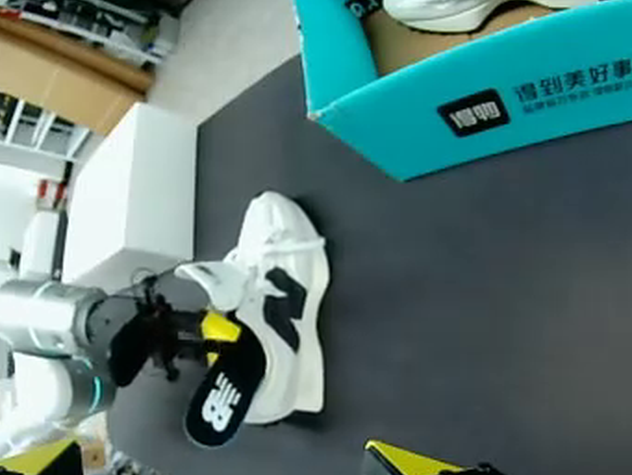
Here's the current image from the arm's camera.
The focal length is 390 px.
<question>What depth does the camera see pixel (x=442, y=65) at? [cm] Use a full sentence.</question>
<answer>Pixel (x=442, y=65) lies at roughly 26.4 cm from the camera.</answer>
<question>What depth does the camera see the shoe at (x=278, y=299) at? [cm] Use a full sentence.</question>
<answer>The shoe at (x=278, y=299) lies at roughly 43.3 cm from the camera.</answer>
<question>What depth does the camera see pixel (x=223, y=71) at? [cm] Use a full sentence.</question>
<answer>Pixel (x=223, y=71) lies at roughly 236.6 cm from the camera.</answer>
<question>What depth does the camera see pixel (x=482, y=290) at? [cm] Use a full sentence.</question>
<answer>Pixel (x=482, y=290) lies at roughly 35.4 cm from the camera.</answer>
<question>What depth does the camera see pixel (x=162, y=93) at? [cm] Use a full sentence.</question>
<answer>Pixel (x=162, y=93) lies at roughly 296.9 cm from the camera.</answer>
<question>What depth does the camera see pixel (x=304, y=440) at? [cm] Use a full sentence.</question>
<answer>Pixel (x=304, y=440) lies at roughly 43.2 cm from the camera.</answer>
